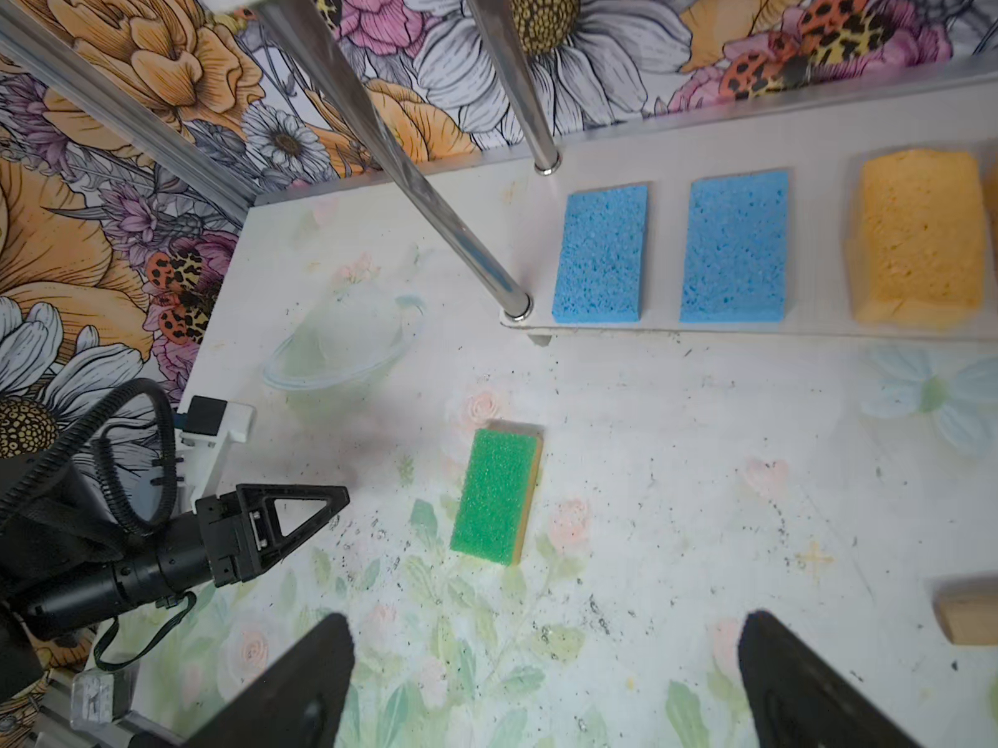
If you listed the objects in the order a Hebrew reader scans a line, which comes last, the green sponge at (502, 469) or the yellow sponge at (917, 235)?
the green sponge

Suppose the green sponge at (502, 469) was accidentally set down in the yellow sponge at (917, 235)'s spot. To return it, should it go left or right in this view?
left

